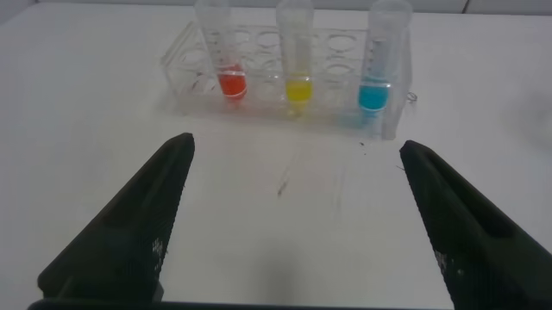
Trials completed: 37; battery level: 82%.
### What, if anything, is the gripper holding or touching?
Nothing

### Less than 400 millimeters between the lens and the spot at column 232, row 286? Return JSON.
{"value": true}

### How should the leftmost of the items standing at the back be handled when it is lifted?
Gently, keeping it upright

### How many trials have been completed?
A total of 37 trials have been completed.

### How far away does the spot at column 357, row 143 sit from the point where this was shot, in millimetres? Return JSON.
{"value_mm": 289}

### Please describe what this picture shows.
Three clear tubes with red, yellow and blue contents at the bottom stand in a transparent rack on a white surface, with two dark gripper fingers in the foreground.

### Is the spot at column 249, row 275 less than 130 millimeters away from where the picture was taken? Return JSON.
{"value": false}

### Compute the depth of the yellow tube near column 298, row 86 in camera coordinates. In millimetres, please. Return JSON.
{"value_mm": 287}

